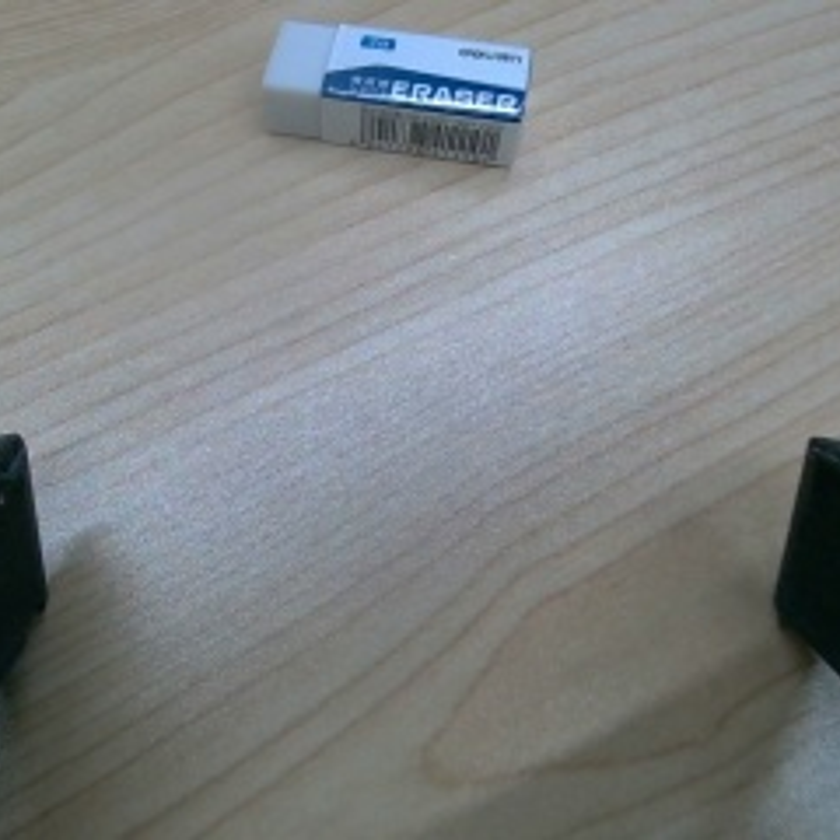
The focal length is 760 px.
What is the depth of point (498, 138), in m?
0.122
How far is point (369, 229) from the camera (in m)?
0.122
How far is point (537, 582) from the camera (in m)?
0.097
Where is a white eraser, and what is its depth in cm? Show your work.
Location: (372, 89)
Opposite edges: (268, 75), (521, 108)
Apparent size = sqrt((521 - 268)^2 + (108 - 75)^2) = 255 px
Physical size ≈ 4.1 cm
Depth = focal length * physical size / apparent size = 760 * 4.1 / 255 = 12.2 cm
